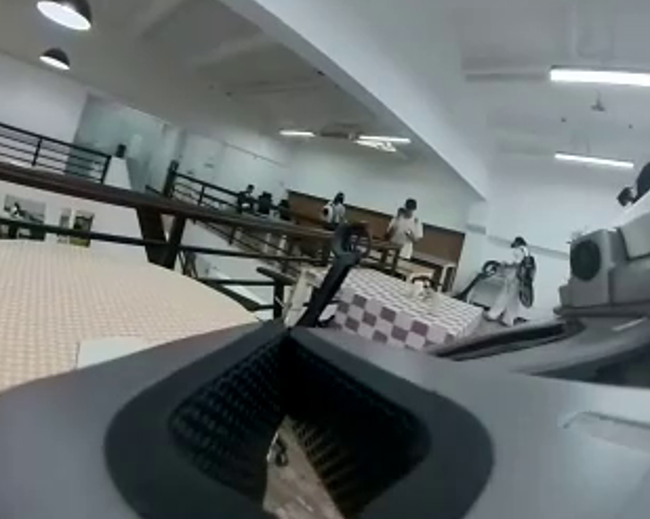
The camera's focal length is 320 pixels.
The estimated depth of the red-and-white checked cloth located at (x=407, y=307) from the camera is 1.9 meters.
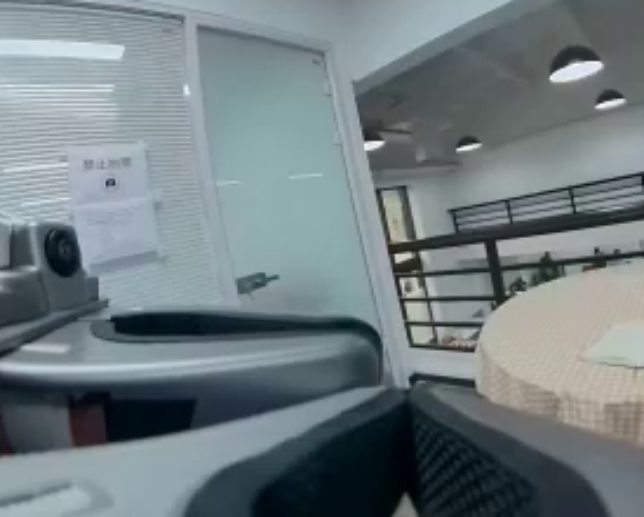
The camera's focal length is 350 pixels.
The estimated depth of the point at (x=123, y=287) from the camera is 1.5 meters.
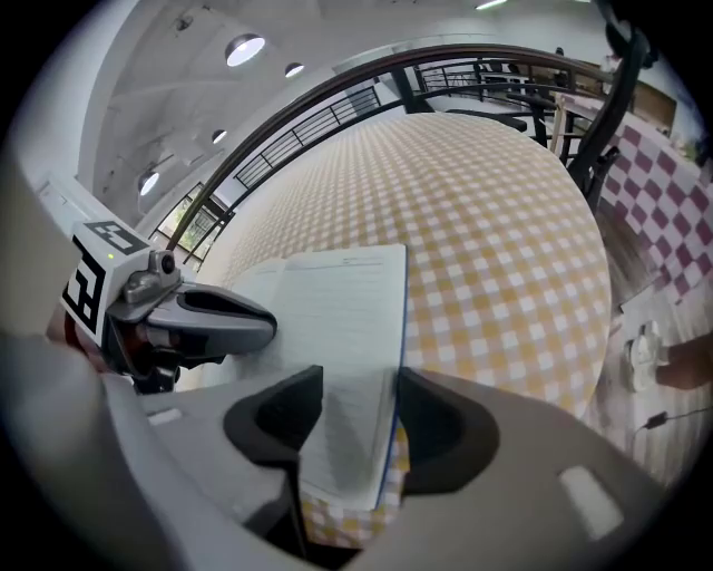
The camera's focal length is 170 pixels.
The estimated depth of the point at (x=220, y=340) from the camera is 0.1 meters.
